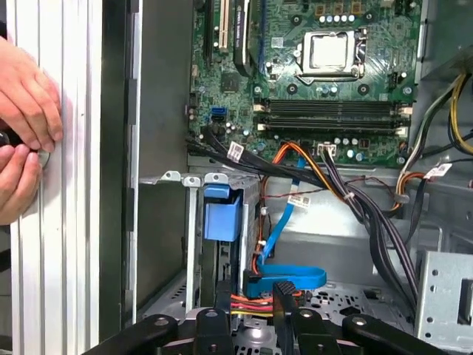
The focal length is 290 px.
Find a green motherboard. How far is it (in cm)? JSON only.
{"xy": [318, 74], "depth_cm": 31.9}
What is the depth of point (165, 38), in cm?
27.7
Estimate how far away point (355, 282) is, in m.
0.347
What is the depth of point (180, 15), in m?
0.310
